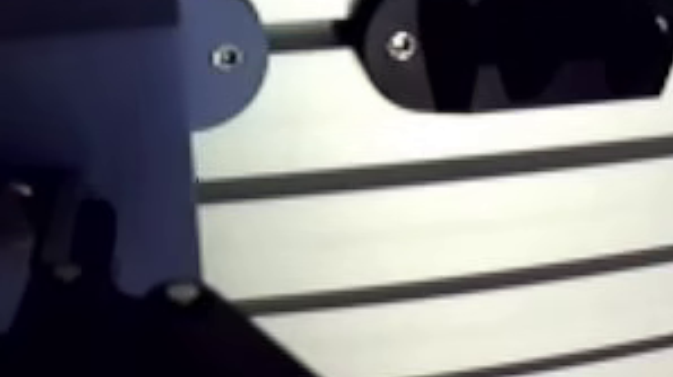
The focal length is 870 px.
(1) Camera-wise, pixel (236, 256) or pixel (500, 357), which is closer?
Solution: Pixel (236, 256) is closest.
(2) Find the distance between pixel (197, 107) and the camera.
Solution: Maybe 23.4 cm.
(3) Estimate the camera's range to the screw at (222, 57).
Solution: Looks like 23.2 cm.
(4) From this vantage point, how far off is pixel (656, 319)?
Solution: Roughly 33.9 cm from the viewpoint.
